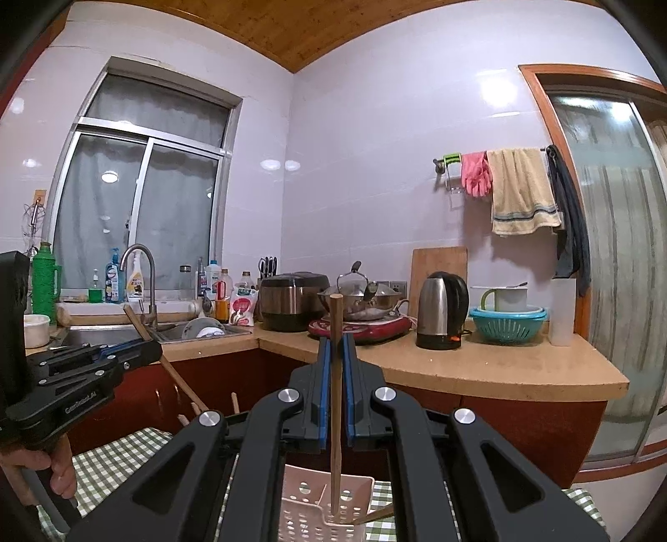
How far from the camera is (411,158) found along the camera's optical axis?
1.139 metres

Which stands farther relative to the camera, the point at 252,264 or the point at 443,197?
the point at 252,264

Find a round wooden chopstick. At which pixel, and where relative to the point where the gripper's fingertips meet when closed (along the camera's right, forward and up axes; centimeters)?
[336, 317], offset (-0.1, -1.0, 2.0)

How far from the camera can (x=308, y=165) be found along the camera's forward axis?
1594 mm

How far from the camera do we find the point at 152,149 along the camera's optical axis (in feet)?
3.669

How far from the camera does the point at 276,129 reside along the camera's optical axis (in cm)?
168.4

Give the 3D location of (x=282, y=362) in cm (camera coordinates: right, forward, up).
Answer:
(-18.2, 83.8, -27.8)

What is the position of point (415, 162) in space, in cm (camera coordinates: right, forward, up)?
(39.5, 112.6, 58.8)

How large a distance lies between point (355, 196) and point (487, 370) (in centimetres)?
111.5

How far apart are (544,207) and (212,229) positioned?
5.676ft

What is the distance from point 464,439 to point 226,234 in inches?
61.26

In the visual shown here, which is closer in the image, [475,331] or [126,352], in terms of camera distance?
[126,352]

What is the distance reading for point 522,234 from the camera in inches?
30.46

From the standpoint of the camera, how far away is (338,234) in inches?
55.93

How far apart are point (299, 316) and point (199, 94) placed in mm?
1698

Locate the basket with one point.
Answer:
(304,513)

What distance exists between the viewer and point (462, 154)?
0.973m

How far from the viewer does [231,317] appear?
115.0 cm

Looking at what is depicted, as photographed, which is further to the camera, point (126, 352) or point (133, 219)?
point (133, 219)
